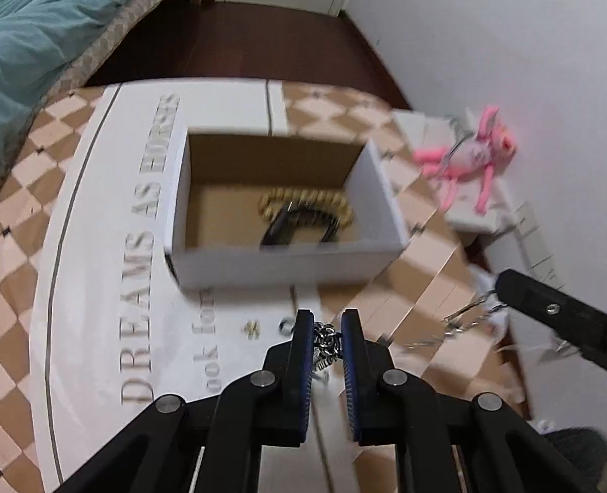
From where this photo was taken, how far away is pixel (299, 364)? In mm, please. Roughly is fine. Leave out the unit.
90
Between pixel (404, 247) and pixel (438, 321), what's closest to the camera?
pixel (404, 247)
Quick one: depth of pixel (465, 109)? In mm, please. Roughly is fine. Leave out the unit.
881
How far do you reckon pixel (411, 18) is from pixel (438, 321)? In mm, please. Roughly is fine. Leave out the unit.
1459
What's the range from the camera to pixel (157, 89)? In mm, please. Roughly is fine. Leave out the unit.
362
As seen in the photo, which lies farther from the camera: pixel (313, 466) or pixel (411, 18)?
pixel (411, 18)
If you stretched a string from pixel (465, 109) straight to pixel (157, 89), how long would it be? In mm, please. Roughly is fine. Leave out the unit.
957
